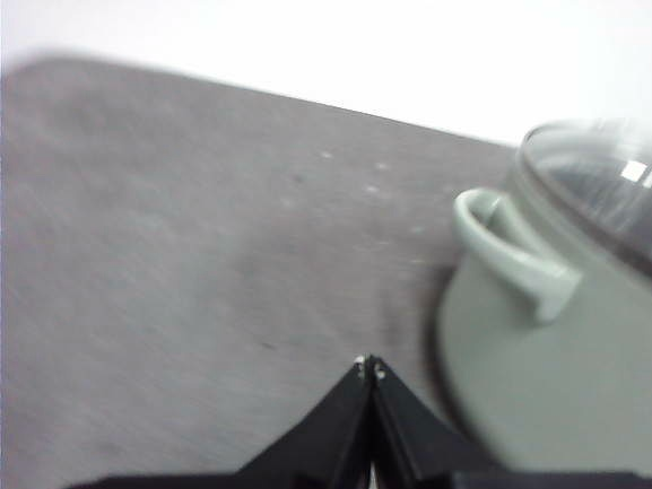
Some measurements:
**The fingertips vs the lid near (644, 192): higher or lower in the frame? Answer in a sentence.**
In the frame, the fingertips appear lower than the lid near (644, 192).

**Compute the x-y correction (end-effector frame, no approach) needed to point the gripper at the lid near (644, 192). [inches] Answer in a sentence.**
The move is 7.1 inches right and 0.1 inches up.

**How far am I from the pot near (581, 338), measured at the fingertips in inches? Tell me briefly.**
Around 4.6 inches to the pot near (581, 338).

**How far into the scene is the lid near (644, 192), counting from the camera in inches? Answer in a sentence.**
It's 13.3 inches away.

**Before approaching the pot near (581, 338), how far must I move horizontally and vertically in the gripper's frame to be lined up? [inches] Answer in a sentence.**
The in-plane displacement from the gripper axis to the pot near (581, 338) amounts to 3.4 inches right and 1.1 inches down.

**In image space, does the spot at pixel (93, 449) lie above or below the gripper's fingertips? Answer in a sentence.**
The spot at pixel (93, 449) appears below the gripper's fingertips in the picture.

